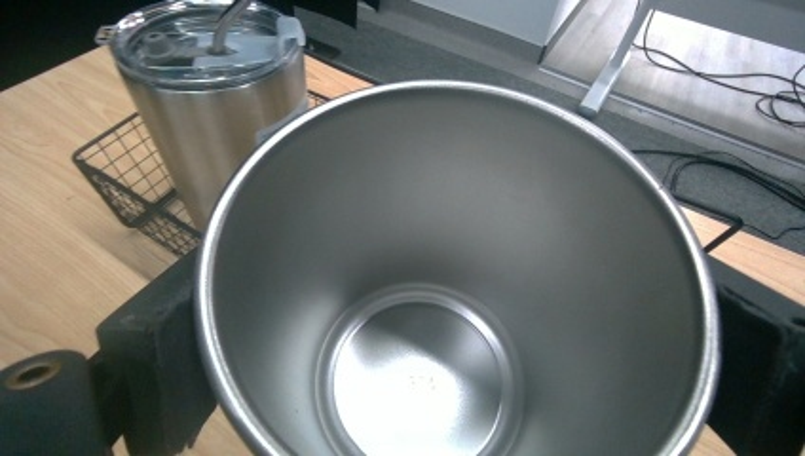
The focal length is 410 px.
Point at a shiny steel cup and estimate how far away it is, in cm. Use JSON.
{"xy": [456, 303], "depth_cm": 11.4}
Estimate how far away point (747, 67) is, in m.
1.732
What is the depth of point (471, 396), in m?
0.102
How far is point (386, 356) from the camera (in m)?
0.106
